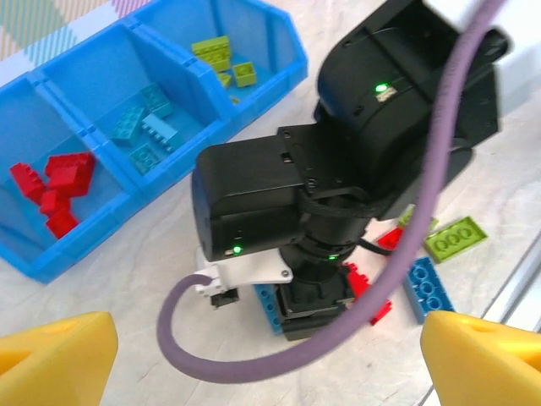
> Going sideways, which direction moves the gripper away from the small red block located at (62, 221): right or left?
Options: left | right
right
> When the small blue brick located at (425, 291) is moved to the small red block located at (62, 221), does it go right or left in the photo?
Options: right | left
left
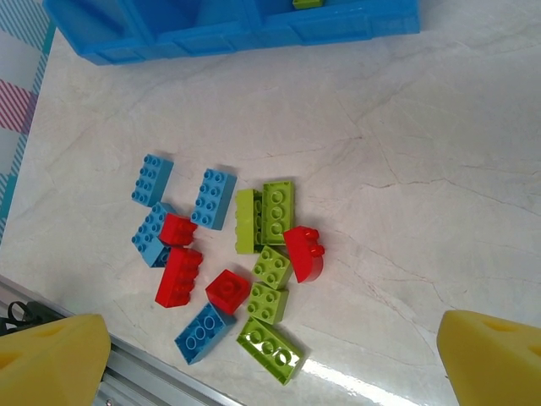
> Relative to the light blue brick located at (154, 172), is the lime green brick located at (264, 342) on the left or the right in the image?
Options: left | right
right
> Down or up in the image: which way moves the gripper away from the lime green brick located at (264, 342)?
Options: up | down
up
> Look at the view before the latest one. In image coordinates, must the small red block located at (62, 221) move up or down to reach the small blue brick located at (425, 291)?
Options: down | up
down
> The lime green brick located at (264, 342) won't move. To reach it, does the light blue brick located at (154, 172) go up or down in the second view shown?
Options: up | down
down
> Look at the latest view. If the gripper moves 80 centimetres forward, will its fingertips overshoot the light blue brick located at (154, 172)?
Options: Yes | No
Yes
